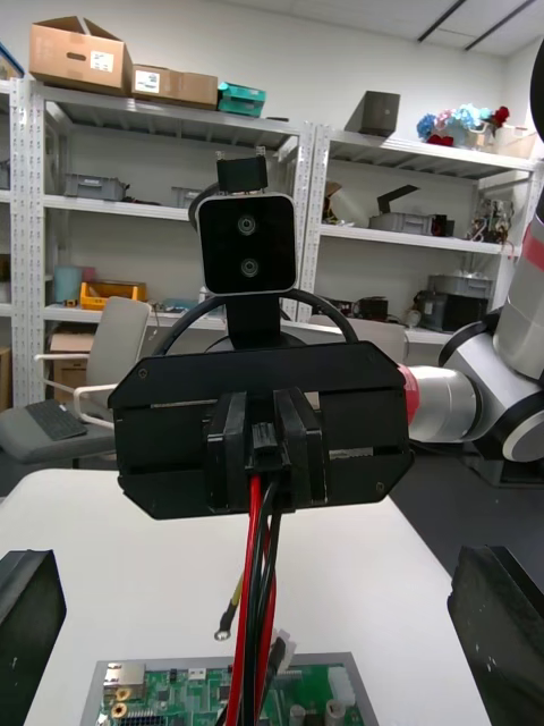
From the lens, the harness at [257, 533] is about 10 centimetres away.
As the crow flies, the point at [435, 285] to the green circuit board at [170, 690] is 295 centimetres.
The distance from the camera to the point at [435, 285] is 291 centimetres.
